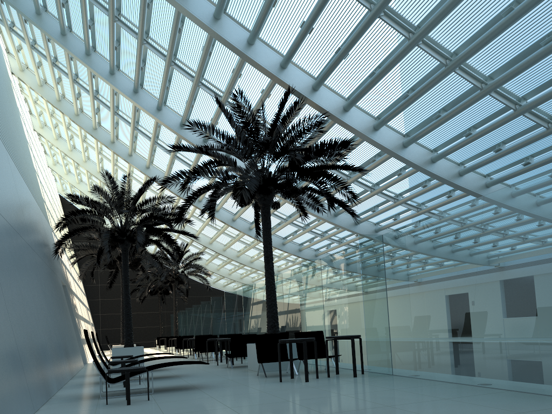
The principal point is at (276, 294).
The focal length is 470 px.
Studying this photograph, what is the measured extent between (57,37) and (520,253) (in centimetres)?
1657

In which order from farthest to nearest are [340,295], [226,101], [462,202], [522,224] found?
[462,202], [226,101], [340,295], [522,224]

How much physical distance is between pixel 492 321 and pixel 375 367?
2677 mm

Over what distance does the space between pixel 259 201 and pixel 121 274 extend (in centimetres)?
1199

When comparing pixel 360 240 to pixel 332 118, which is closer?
pixel 360 240

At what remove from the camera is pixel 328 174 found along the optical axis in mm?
12194

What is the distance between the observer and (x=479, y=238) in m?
6.57

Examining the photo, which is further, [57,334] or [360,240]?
[57,334]

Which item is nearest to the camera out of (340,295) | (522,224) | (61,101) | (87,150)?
(522,224)

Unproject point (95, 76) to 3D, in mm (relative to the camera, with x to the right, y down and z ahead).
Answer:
(-6776, -8175, 17608)

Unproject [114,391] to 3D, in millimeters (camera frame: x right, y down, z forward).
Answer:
(-2943, 1765, 8539)

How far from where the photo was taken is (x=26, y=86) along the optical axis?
73.3ft

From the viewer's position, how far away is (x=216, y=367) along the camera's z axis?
43.2 ft

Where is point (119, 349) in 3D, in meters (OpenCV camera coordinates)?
(-5.09, 1.77, 15.28)

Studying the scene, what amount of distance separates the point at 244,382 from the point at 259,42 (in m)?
8.31

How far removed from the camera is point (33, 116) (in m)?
26.8

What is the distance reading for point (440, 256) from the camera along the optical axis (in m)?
7.36

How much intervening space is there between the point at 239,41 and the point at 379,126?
4.08 metres

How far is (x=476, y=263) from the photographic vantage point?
21.8ft

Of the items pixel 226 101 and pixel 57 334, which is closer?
pixel 57 334

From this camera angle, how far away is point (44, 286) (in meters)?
11.6

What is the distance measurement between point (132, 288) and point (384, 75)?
1300 inches

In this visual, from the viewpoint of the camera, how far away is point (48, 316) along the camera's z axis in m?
10.8
